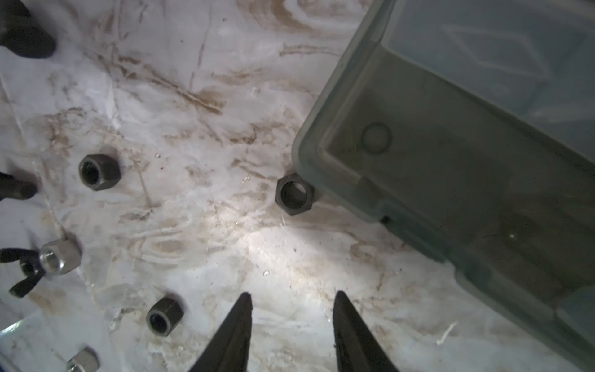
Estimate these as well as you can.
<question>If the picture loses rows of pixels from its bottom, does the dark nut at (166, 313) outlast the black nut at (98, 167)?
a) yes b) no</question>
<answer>b) no</answer>
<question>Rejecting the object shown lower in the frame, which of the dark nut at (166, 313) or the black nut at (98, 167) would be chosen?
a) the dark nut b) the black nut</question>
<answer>b) the black nut</answer>
